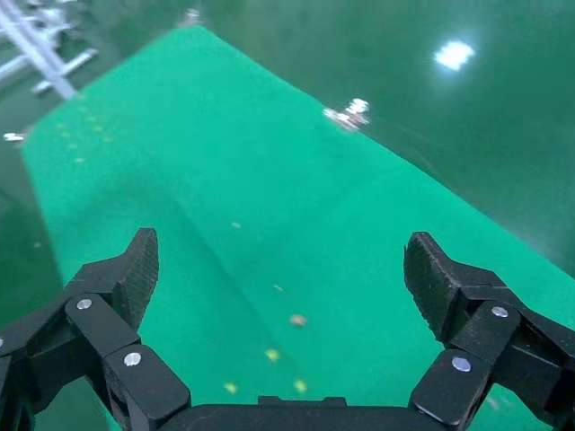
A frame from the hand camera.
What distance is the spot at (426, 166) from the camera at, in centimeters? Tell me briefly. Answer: From where the picture was taken, the spot at (426, 166) is about 60 cm away.
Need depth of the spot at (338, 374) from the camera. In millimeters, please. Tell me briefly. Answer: The spot at (338, 374) appears at a camera distance of 482 mm.
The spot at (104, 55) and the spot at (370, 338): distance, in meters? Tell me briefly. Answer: A string stretched from the spot at (104, 55) to the spot at (370, 338) would measure 2.71 m.
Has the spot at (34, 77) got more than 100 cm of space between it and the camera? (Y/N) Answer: Y
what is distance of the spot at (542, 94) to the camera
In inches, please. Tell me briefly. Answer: From where the picture was taken, the spot at (542, 94) is about 24 in away.
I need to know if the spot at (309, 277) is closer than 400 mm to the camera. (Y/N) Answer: N
